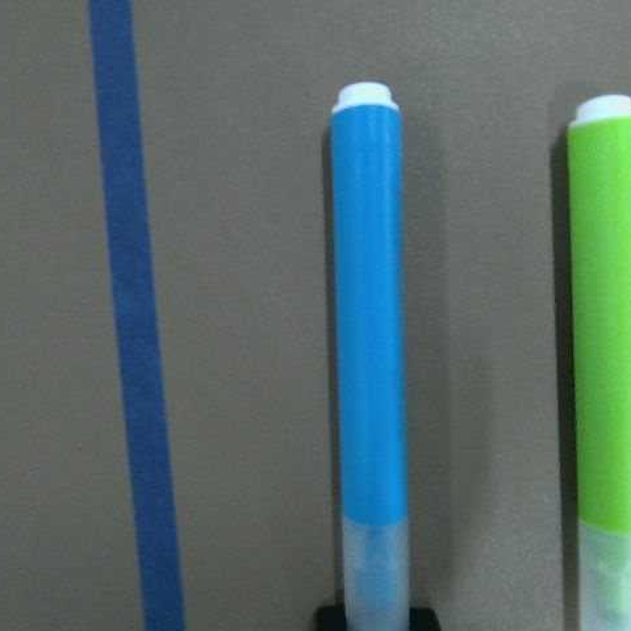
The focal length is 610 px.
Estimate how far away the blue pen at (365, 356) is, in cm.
13.3
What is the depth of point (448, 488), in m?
0.147
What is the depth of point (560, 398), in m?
0.146
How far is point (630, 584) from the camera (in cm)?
13.8
